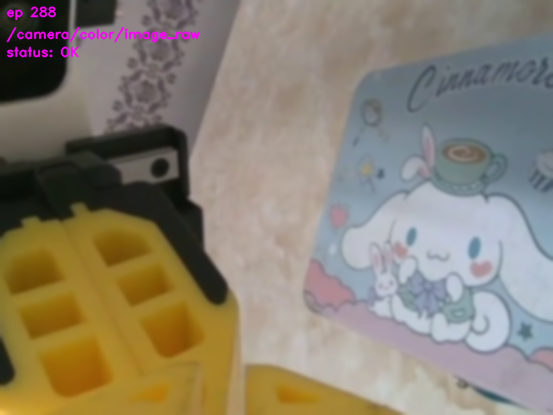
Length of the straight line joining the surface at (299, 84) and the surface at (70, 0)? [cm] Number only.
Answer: 44.2
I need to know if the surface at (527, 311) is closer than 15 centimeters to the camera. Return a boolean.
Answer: False
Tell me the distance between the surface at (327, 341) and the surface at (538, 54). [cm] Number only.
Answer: 24.6
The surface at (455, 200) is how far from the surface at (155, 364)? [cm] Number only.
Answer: 16.7
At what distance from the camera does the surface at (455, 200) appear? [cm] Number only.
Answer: 24.3
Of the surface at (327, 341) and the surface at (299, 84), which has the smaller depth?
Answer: surface at (327, 341)
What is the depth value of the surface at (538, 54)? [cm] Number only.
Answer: 22.5
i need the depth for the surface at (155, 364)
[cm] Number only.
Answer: 10.6
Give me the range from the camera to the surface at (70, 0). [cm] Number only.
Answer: 12.0
